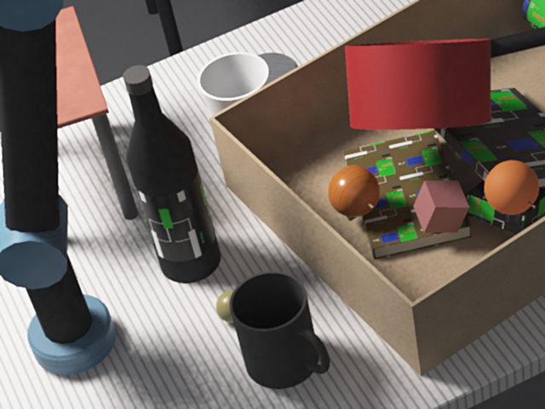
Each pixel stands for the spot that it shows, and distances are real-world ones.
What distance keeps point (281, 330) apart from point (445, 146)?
1.360 ft

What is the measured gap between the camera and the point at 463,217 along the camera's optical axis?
1.679 m

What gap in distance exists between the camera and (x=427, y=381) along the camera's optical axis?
158.0cm

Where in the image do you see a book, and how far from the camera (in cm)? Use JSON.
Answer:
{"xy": [402, 191], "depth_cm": 175.4}

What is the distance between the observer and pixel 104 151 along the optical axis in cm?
174.1

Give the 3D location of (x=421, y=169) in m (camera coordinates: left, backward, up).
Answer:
(-0.183, -1.775, 0.043)

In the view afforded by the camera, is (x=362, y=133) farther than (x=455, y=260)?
Yes

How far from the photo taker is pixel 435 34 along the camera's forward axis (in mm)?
1906

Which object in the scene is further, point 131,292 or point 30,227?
point 131,292

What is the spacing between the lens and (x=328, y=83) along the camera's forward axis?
6.032 ft

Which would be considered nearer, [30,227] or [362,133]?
[30,227]

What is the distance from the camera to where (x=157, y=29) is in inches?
124.47

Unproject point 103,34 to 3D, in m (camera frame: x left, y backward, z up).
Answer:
(0.373, -3.178, 0.375)

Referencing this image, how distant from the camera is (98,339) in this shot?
64.95 inches

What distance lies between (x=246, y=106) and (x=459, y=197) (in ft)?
0.957

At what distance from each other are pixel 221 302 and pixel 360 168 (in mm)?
228

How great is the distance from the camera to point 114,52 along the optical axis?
3.128m

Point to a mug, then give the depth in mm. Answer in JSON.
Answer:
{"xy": [281, 345], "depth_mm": 1550}

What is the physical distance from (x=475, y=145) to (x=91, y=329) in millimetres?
503
